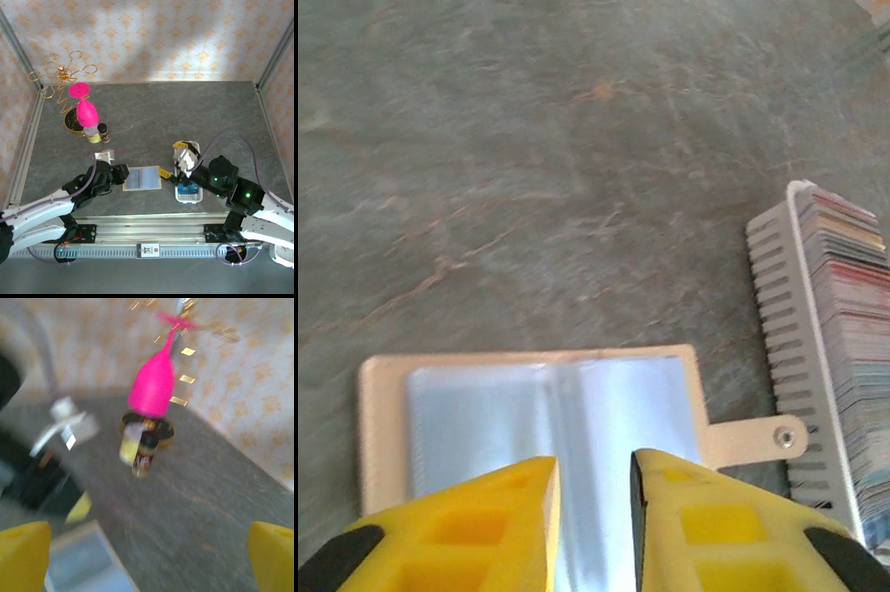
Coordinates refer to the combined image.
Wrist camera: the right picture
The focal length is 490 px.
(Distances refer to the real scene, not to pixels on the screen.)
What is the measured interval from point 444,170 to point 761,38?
368mm

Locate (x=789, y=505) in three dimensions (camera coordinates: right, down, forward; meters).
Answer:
(0.028, 0.030, 0.068)

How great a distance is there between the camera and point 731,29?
406 mm

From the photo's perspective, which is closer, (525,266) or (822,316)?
(525,266)

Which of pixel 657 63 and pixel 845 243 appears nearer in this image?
pixel 845 243

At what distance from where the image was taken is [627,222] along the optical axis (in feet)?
0.848

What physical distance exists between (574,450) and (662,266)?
0.117 metres

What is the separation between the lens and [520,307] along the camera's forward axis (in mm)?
203

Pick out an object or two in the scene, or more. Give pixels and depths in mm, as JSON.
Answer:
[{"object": "credit cards", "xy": [860, 327], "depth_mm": 273}, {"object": "white slotted tray", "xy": [781, 296], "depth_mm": 292}]

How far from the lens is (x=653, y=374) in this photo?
0.745ft

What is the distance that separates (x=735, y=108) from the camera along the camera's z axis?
36.9 cm

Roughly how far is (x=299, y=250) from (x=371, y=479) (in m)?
0.077

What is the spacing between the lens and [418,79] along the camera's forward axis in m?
0.205

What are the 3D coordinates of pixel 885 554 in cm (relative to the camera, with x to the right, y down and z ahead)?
(18.6, 16.5, 30.7)

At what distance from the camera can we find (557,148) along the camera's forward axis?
0.243 m

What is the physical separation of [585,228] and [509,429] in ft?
0.348

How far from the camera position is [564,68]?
0.263 m

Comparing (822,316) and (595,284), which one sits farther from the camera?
(822,316)
